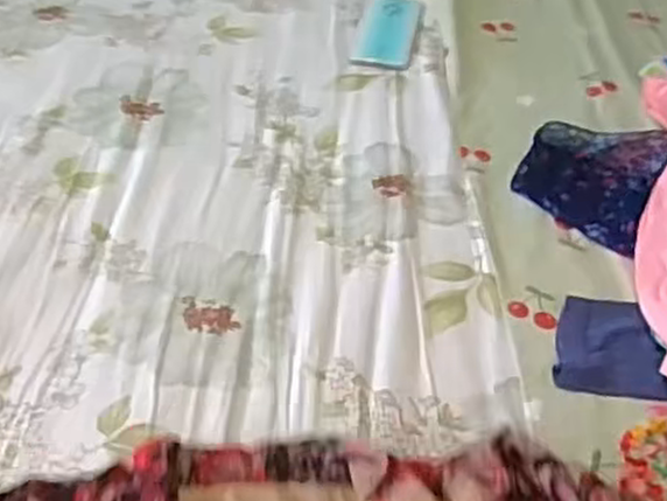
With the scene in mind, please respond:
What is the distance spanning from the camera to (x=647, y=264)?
80.5 centimetres

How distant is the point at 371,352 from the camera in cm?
74.1

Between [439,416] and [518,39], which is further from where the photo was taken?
[518,39]

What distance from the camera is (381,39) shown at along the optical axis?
110.0 centimetres

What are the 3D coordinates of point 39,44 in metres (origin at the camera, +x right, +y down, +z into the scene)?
(-0.346, -0.242, 1.043)

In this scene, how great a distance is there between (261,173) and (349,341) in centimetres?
24.0

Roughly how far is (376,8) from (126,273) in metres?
0.546

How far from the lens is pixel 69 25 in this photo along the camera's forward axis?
1.080 m

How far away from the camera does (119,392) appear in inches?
27.43

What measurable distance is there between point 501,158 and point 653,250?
7.70 inches

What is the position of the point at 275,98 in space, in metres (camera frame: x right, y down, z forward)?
(-0.066, -0.173, 1.009)

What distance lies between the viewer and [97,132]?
938 millimetres

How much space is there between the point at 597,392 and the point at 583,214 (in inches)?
8.68

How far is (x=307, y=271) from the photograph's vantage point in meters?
0.801

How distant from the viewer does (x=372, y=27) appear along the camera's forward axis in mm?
1121

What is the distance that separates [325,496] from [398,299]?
219 millimetres

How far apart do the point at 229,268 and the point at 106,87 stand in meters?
0.325

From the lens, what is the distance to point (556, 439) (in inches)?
27.23

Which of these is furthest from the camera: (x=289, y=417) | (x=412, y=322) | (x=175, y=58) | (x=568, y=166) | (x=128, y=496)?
(x=175, y=58)

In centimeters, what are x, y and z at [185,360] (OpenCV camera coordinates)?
(-11.9, 8.8, 72.1)

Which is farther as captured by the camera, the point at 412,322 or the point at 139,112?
the point at 139,112

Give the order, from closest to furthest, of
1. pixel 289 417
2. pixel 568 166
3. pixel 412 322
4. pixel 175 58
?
pixel 289 417 < pixel 412 322 < pixel 568 166 < pixel 175 58
